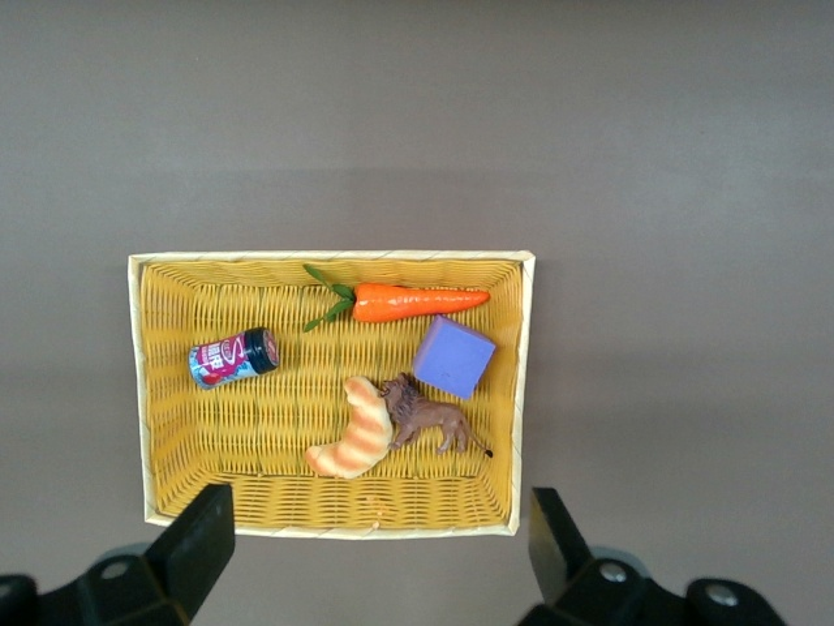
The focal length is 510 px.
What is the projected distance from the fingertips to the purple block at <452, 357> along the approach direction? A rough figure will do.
About 33 cm, forward only.
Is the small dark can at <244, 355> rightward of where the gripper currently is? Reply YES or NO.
NO.
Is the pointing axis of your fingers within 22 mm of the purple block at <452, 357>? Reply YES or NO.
NO.
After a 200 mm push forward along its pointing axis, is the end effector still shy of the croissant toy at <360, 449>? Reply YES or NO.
YES.
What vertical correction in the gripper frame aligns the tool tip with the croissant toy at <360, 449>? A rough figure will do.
It's 13 cm down.
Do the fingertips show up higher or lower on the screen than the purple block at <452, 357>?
In the image, the fingertips appear lower than the purple block at <452, 357>.
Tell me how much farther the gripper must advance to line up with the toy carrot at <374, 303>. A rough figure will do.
Around 36 cm to go.
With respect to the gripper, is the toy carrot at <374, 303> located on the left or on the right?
Left, no doubt.
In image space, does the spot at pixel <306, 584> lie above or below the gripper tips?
In the camera image, the spot at pixel <306, 584> is below the gripper tips.
